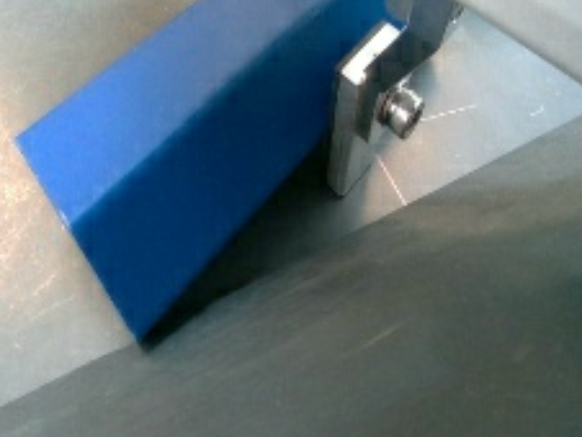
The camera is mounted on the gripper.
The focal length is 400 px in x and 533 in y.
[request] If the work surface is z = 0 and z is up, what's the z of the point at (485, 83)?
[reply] 0.0cm.
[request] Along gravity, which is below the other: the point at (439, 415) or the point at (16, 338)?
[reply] The point at (16, 338).
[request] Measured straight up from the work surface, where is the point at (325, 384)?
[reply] 4.8cm.
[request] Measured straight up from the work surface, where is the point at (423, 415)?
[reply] 5.9cm.
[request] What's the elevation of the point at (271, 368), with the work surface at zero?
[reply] 4.0cm.
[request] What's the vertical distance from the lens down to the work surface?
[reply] 11.2cm.
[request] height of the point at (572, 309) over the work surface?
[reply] 5.8cm.
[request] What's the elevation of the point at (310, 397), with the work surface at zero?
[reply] 4.9cm.
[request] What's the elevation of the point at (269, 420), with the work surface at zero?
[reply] 4.8cm.
